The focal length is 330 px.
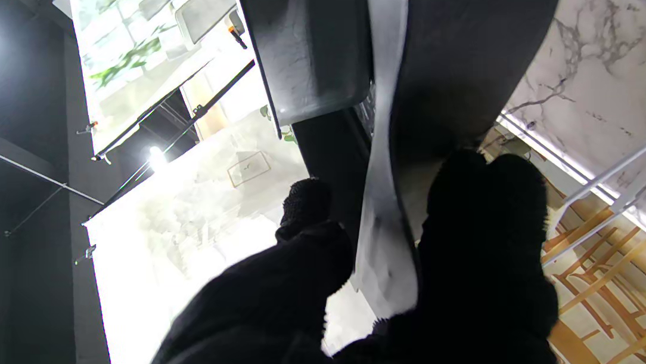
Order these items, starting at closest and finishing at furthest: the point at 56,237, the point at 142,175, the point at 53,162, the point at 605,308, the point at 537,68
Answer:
1. the point at 537,68
2. the point at 605,308
3. the point at 142,175
4. the point at 56,237
5. the point at 53,162

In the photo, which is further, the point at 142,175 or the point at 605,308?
the point at 142,175

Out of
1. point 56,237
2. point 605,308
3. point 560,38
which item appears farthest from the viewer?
point 56,237

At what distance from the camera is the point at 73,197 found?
3085mm

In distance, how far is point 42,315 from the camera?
2467 millimetres

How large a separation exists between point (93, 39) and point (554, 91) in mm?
2320

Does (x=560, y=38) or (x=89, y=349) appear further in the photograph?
(x=89, y=349)

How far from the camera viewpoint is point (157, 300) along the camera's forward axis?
34.61 inches

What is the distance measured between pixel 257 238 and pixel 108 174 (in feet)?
10.713

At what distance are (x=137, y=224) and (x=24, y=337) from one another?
2.356 meters

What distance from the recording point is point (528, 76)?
0.418 metres

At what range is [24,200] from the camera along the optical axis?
3.049 meters

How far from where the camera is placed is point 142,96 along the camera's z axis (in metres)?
1.578

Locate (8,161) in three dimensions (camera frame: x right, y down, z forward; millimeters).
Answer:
(-2726, -178, 2836)

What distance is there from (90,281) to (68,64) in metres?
3.209

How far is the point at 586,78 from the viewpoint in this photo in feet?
1.107

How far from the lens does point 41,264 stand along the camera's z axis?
2.723 m

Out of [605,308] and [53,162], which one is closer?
[605,308]

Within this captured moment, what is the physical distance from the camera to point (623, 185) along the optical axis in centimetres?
38.5

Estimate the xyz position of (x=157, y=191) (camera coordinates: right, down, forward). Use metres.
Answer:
(-0.560, 0.032, 1.107)

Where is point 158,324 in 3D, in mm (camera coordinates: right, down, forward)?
(-426, 369, 840)

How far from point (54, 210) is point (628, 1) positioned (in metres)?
3.901

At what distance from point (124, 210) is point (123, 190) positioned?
0.302 ft
